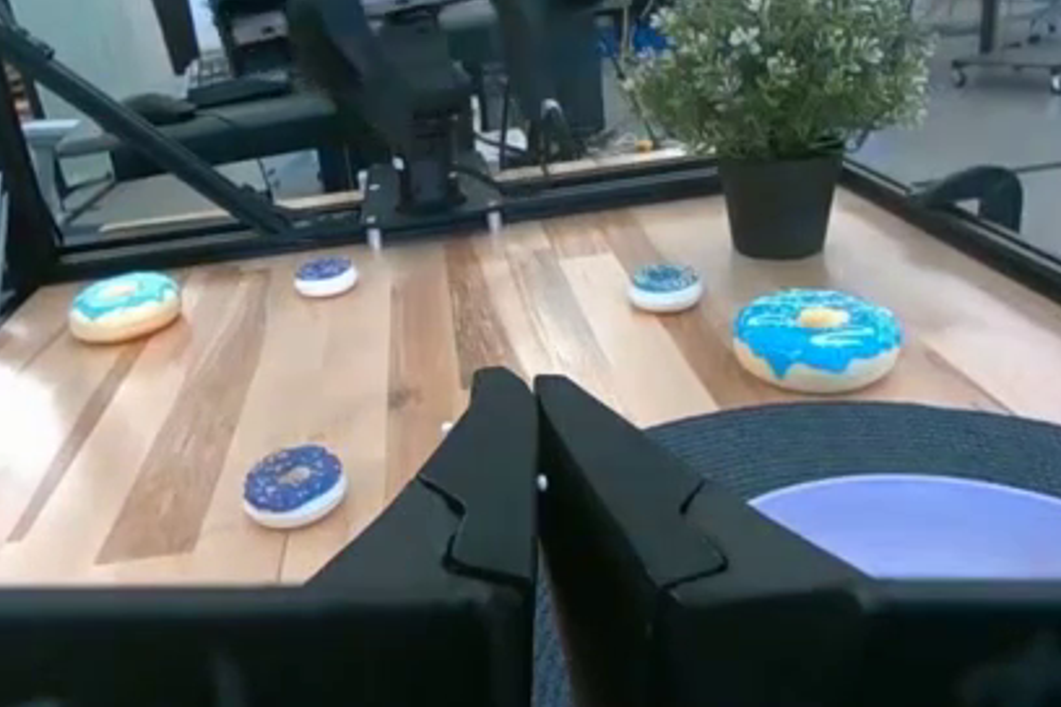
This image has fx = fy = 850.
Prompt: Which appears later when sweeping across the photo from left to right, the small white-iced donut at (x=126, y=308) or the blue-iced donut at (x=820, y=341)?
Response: the blue-iced donut

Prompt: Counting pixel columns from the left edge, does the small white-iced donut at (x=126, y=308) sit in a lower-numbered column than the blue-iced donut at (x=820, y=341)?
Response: yes

